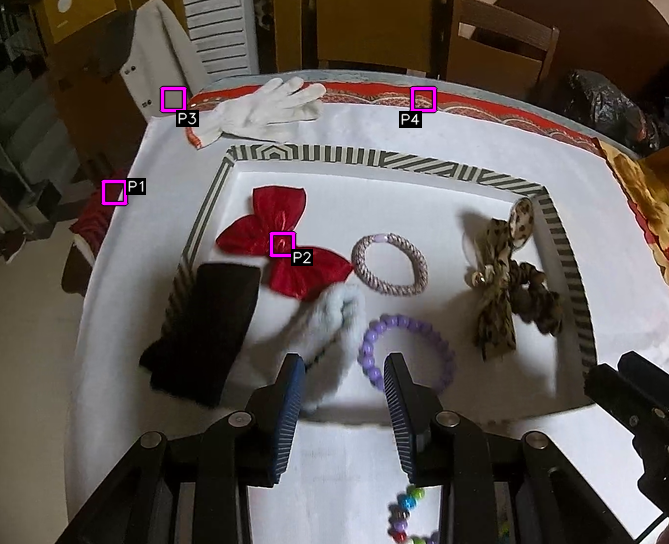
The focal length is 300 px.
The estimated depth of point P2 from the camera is 0.226 metres.
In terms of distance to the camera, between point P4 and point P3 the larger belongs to point P3.
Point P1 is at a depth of 0.727 metres.
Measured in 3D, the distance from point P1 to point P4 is 0.876 metres.
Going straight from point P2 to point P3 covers 0.756 metres.
